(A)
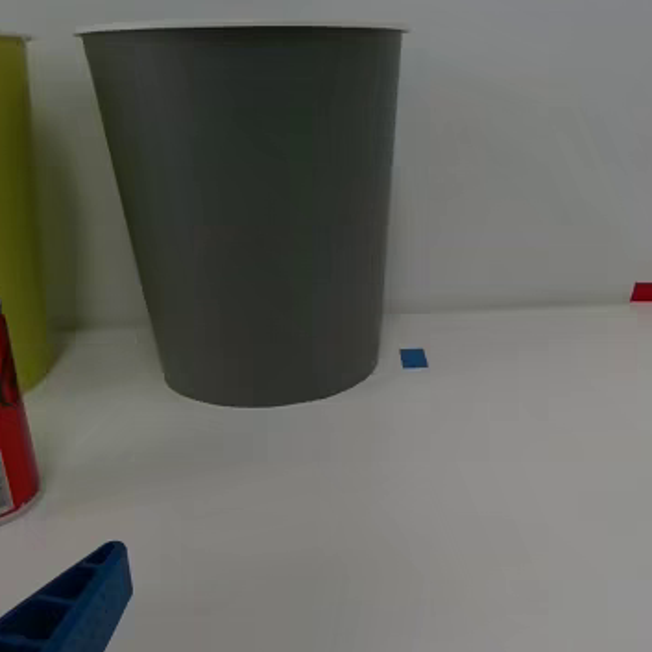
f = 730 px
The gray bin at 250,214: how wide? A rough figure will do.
Close to 17 centimetres.
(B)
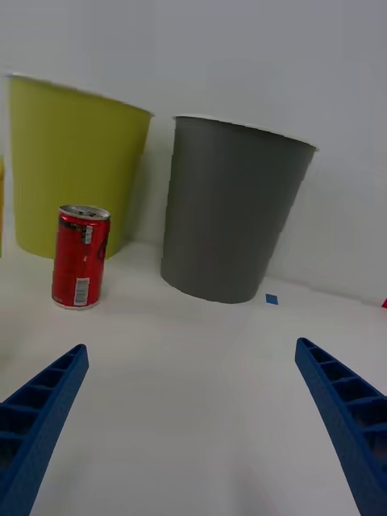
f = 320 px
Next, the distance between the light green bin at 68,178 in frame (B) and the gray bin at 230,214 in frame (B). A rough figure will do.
Straight line: 22 centimetres.
